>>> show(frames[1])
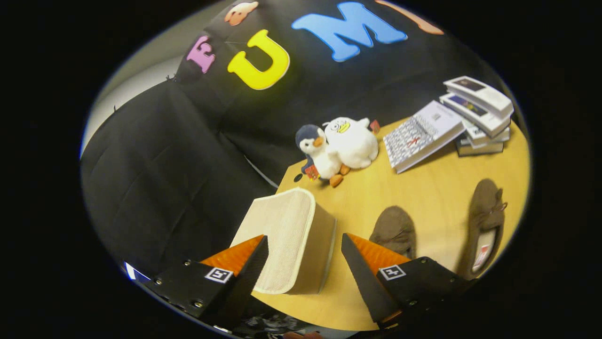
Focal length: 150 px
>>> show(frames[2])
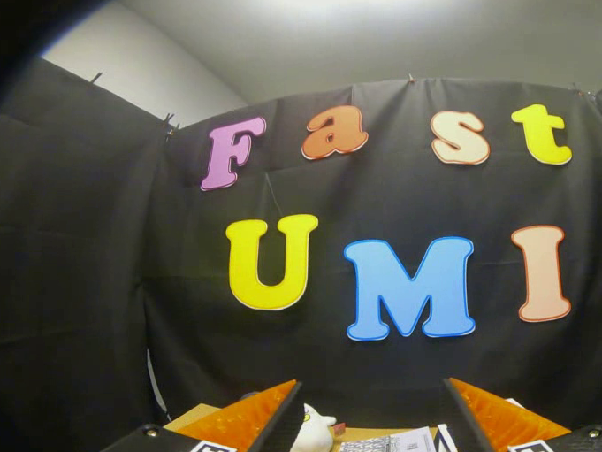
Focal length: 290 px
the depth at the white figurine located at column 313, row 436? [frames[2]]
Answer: 20.0 inches.
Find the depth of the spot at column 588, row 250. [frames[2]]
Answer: 19.2 inches.
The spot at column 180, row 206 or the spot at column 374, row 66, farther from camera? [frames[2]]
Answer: The spot at column 374, row 66.
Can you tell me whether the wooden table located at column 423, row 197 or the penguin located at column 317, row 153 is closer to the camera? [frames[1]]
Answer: The wooden table.
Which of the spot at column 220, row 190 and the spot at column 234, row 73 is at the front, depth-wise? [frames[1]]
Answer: The spot at column 234, row 73.
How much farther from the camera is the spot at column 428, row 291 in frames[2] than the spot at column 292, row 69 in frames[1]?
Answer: 7.5 inches.
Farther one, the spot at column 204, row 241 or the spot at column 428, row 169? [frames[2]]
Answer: The spot at column 204, row 241.
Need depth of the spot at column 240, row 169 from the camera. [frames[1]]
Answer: 39.8 inches.
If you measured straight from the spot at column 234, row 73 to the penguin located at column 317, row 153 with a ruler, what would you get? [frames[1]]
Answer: 24.6 inches.
